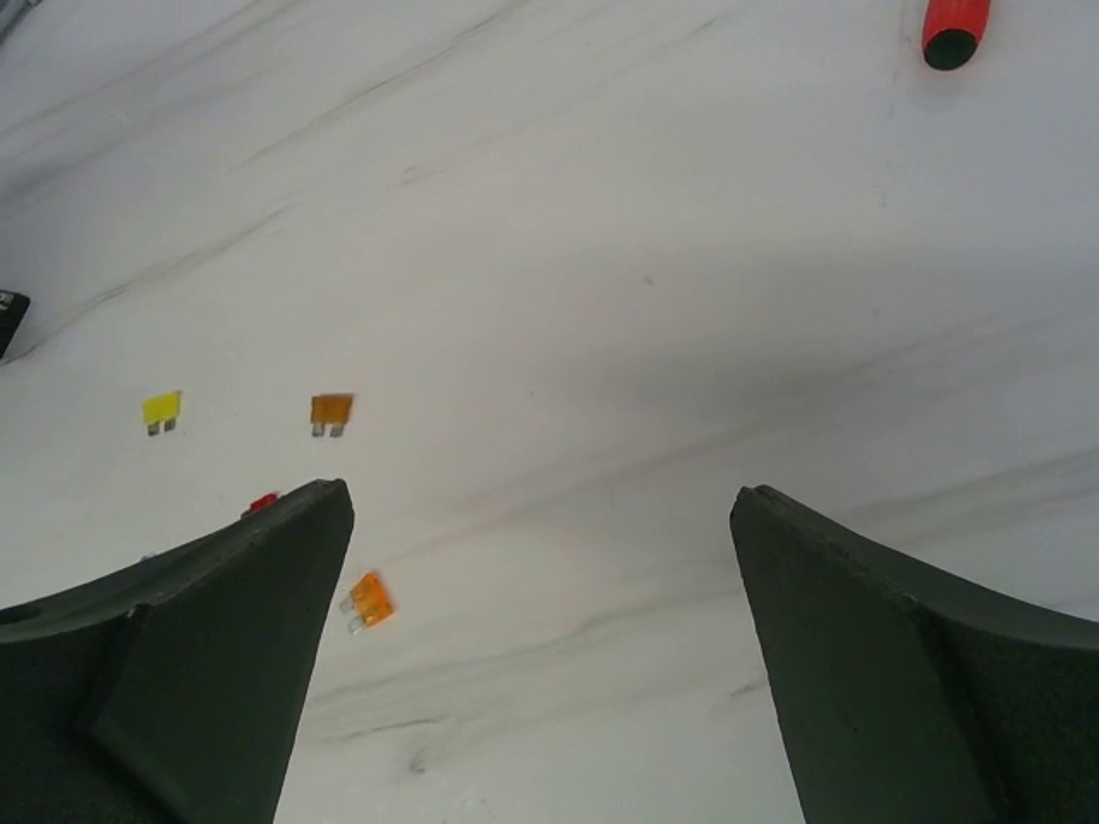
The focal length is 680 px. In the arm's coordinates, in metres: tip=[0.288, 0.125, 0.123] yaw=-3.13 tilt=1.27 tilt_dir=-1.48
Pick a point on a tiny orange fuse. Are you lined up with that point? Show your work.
Tiny orange fuse: at (371, 605)
Going straight down, the gripper lands at: (622, 574)
Gap right in the image ≈ -0.102 m
Gap up in the image ≈ -0.008 m
Image right, in the arm's axes = (cos(yaw), sin(yaw)) = (cos(-3.13), sin(-3.13)) = (-1.000, -0.012)
Image up, in the arm's axes = (-sin(yaw), cos(yaw)) = (0.012, -1.000)
Move = gap right × image right + gap up × image up = -0.102 × (-1.000, -0.012) + (-0.008) × (0.012, -1.000) = (0.102, 0.009) m
Goal = tip + move = (0.288, 0.125) + (0.102, 0.009) = (0.390, 0.134) m
Length of the move = √(0.102² + 0.009²) = 0.102 m
Lined up (within 0.02 m)? 0.102 ≥ 0.02, so no
